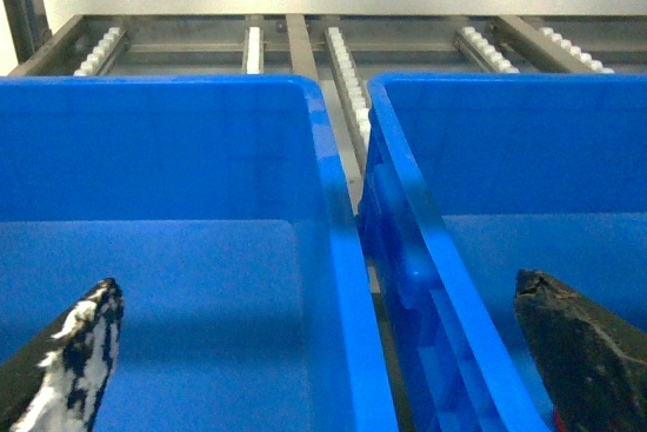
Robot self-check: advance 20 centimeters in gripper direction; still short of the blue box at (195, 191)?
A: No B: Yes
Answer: B
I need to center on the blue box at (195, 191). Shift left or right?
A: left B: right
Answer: A
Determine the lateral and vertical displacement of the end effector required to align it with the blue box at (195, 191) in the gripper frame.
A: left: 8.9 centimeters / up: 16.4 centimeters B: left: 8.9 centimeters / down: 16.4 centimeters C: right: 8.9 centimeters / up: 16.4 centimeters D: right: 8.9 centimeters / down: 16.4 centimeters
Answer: B
